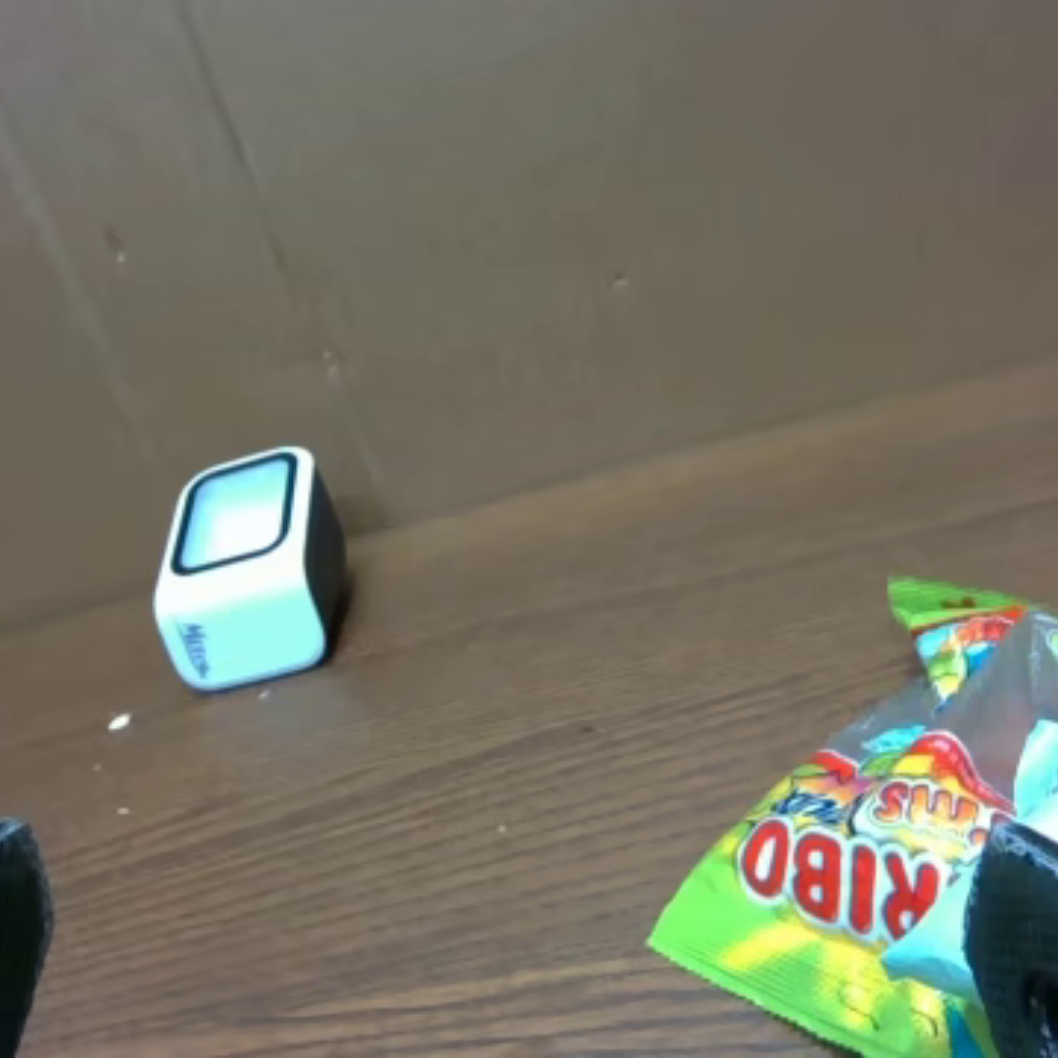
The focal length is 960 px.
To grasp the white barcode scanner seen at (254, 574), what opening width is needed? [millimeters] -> around 107 millimeters
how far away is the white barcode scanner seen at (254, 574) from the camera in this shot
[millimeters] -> around 507 millimeters
